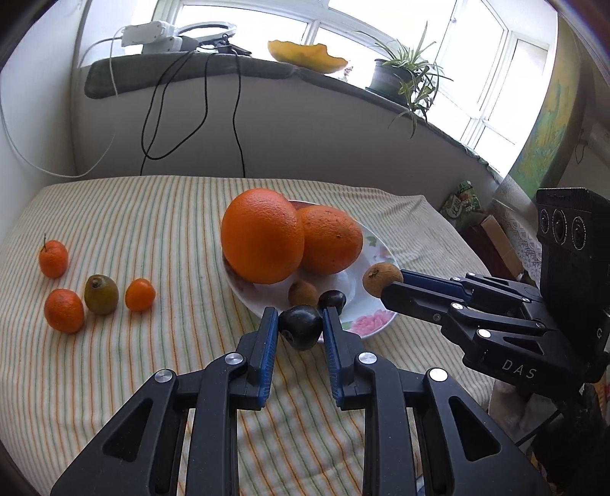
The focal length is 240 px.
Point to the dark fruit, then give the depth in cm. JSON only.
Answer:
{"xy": [301, 328], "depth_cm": 11.1}

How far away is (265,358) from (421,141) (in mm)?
710

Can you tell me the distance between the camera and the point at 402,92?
41.0 centimetres

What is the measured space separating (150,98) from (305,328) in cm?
46.4

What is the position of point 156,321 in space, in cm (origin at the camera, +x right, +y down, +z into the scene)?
(-11.5, 5.4, 15.6)

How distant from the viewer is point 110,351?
0.398 ft

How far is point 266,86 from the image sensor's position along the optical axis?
1.187ft

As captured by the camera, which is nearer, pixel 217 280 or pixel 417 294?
pixel 417 294

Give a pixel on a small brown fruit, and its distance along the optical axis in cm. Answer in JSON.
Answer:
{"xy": [303, 293], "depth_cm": 18.7}

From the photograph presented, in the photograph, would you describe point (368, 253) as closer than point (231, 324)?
No

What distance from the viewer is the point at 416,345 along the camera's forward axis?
20.6 centimetres

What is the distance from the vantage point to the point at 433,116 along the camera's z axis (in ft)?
4.285

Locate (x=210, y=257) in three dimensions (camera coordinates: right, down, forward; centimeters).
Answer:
(-8.9, 0.4, 21.9)

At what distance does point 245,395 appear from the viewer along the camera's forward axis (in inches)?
2.56

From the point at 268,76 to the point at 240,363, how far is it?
465mm

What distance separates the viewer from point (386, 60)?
1.384 feet

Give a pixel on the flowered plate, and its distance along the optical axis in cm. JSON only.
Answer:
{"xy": [376, 244], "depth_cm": 26.1}

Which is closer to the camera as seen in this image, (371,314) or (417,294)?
(417,294)

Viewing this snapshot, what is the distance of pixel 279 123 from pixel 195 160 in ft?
0.618

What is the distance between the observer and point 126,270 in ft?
0.579
